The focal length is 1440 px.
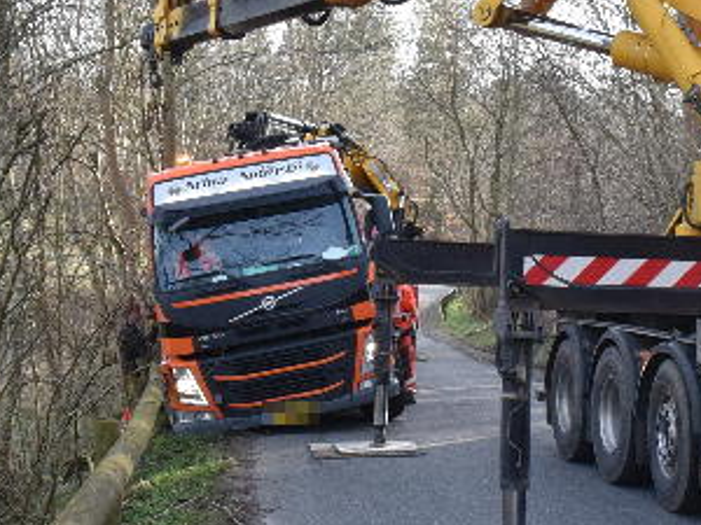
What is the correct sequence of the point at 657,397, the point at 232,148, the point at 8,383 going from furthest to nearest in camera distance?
the point at 232,148, the point at 657,397, the point at 8,383

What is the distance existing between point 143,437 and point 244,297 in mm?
2196

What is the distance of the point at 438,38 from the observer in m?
39.1

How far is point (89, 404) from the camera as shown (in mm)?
14388

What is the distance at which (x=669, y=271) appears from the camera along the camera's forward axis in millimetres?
7320

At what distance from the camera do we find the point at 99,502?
8229mm

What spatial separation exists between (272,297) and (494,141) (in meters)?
20.9

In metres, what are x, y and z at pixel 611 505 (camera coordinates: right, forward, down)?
(1.71, 9.35, 1.61)

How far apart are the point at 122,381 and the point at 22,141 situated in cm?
973

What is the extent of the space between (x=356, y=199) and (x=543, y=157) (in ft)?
72.4

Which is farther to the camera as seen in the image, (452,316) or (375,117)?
(375,117)

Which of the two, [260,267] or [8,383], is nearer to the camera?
[8,383]

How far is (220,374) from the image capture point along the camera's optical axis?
44.2ft

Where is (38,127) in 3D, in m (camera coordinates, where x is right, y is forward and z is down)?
(-1.31, 6.32, -0.58)

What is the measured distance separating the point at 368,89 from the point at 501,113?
1684 cm

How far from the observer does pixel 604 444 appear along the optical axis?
1037 cm

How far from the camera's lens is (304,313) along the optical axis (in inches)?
529

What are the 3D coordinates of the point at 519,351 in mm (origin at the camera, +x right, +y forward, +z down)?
(844, 7123, 444)

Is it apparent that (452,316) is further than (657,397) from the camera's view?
Yes

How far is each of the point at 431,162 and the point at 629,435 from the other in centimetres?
3217

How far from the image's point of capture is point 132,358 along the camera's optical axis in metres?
16.9

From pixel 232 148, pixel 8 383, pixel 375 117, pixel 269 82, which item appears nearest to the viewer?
pixel 8 383

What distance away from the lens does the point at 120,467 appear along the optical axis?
9.34 meters
